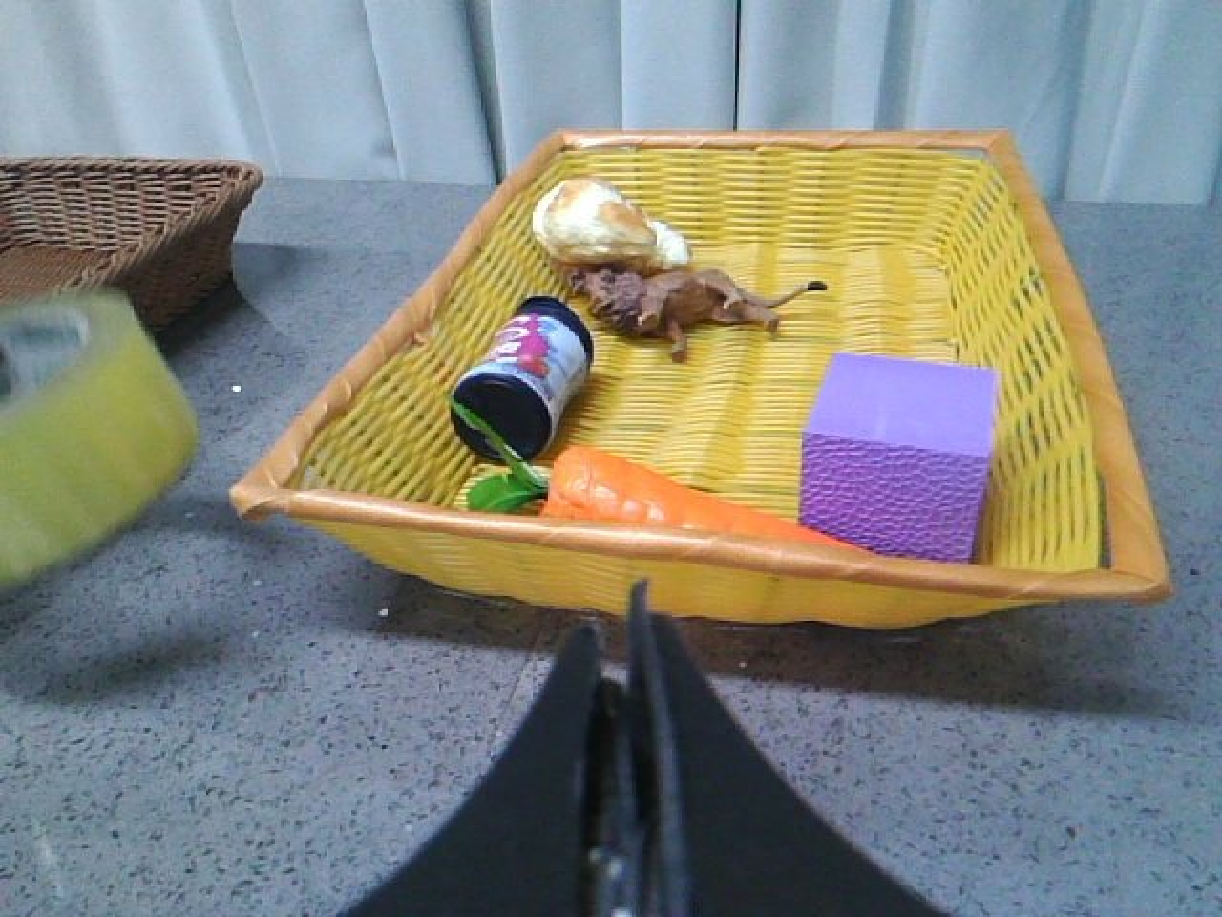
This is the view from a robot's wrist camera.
Operator: Suppose a pointer is wrongly resting on the textured purple block near 898,438 instead of the small can near 531,371. To fix it, should it slide right or left in the picture?
Robot: Left.
Operator: Suppose the textured purple block near 898,438 and the brown toy animal near 663,304 were aligned directly in front of the lens, one behind the other. Which would hide the other, the textured purple block near 898,438 or the brown toy animal near 663,304?
Robot: The textured purple block.
Operator: Would choosing the brown toy animal near 663,304 be an error if the request was for whichever of the brown toy animal near 663,304 and the textured purple block near 898,438 is further right in the image?
Robot: Yes.
